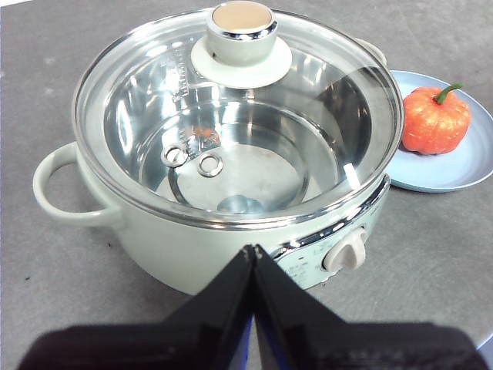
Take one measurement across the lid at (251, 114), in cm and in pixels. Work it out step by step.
True size ~ 23.4 cm
Opposite edges: (84, 156), (393, 80)
Apparent size = sqrt((393 - 84)**2 + (156 - 80)**2) = 318 px
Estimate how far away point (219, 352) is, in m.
0.07
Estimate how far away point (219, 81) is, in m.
0.22
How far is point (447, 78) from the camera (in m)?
0.52
